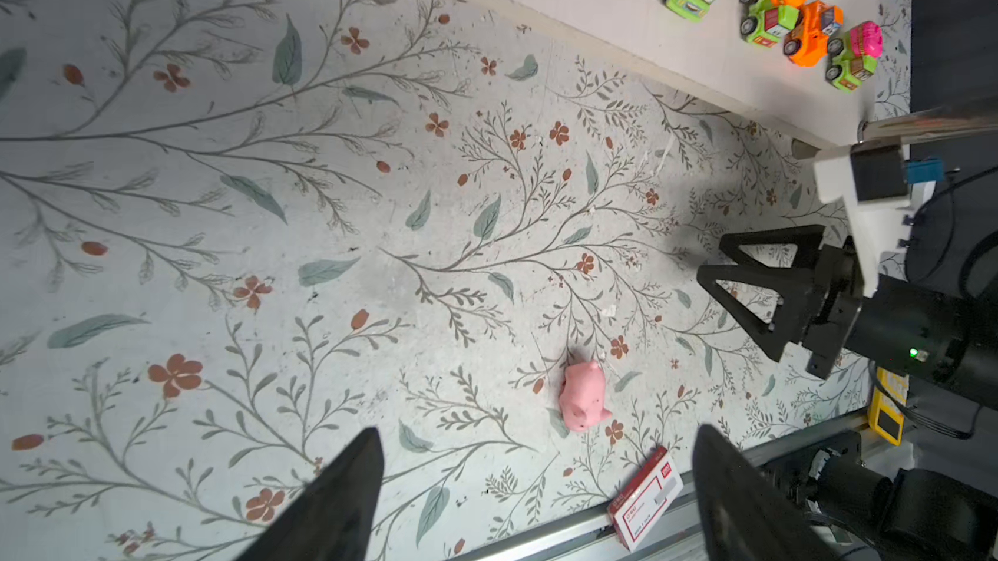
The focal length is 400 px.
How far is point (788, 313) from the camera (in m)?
0.28
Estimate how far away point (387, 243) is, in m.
0.24
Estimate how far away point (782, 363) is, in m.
0.45
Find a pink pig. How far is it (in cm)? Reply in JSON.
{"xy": [585, 382], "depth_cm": 28.2}
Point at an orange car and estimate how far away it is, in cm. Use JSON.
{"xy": [821, 19], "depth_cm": 31.7}
